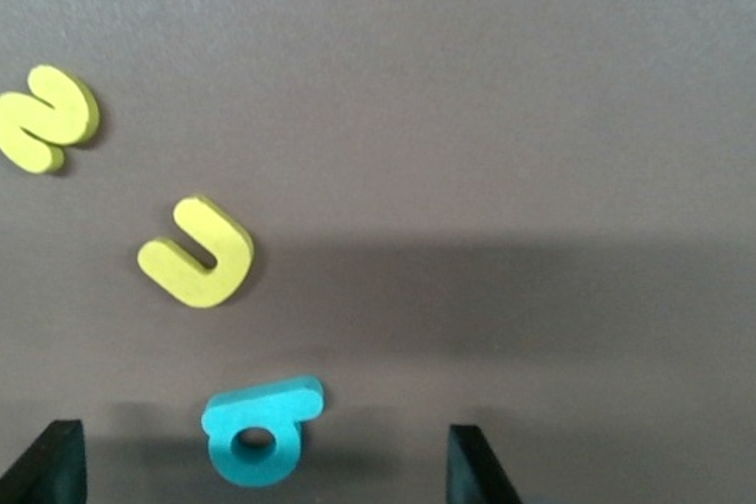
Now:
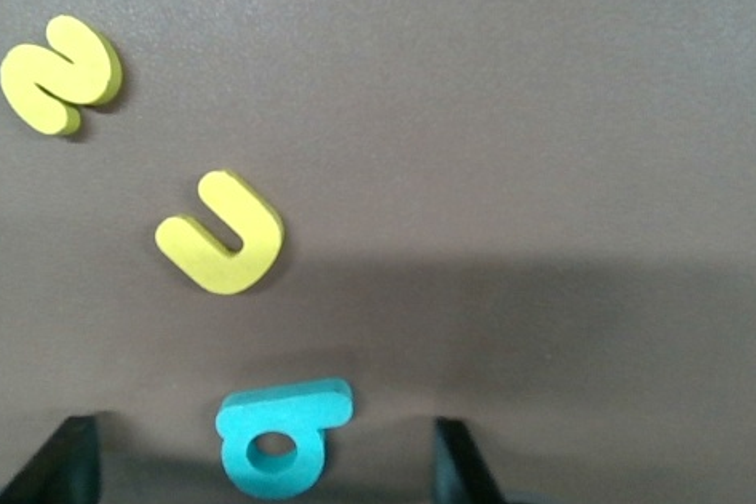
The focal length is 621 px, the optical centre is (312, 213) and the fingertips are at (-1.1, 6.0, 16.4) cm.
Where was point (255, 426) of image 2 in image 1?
[238, 423]
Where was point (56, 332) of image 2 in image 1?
[51, 347]
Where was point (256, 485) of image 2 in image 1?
[240, 475]
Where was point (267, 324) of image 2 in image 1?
[245, 329]
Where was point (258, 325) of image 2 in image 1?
[236, 331]
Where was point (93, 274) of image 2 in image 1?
[82, 294]
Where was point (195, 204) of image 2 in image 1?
[172, 227]
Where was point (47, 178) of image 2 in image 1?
[35, 210]
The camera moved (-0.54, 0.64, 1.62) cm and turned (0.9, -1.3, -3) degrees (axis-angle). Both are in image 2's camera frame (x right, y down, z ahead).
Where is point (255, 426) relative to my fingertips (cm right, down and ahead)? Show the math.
In image 1: (238, 423)
Lens distortion: small, but the point shifts too little to triangulate reliably
Estimated depth: about 14.3 cm
Right of the camera = (x - centre x) * depth / focal length = (255 - 312) * 14.3 / 621 = -1.3 cm
Down from the camera = (y - centre y) * depth / focal length = (426 - 213) * 14.3 / 621 = 4.9 cm
From the fingertips = (right, down, depth) - fingertips = (-1.3, 4.9, 14.3) - (-1.1, 6.0, 16.4) = (-0.2, -1.1, -2.1) cm
Between the fingers? maybe
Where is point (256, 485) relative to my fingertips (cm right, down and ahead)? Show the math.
In image 1: (240, 475)
Lens distortion: small
Without the rotation = (240, 475) rotated by (-0.9, 1.3, 3) degrees = (240, 482)
Disparity in x = 240 - 256 = -16 px
Pixels from centre = 240 - 312 = -72 px
Depth = (focal length * move right - pixels from centre * move ahead) / disparity = (621 * (-0.54) - (-72) * 1.62) / (-16) = (-335.34 - (-116.64)) / (-16) = -218.7 / (-16) = 13.7 cm
Right of the camera = (x - centre x) * depth / focal length = (256 - 312) * 13.7 / 621 = -1.2 cm
Down from the camera = (y - centre y) * depth / focal length = (485 - 213) * 13.7 / 621 = 6.0 cm
From the fingertips = (right, down, depth) - fingertips = (-1.2, 6.0, 13.7) - (-1.1, 6.0, 16.4) = (-0.1, 0.0, -2.7) cm
Between the fingers? maybe
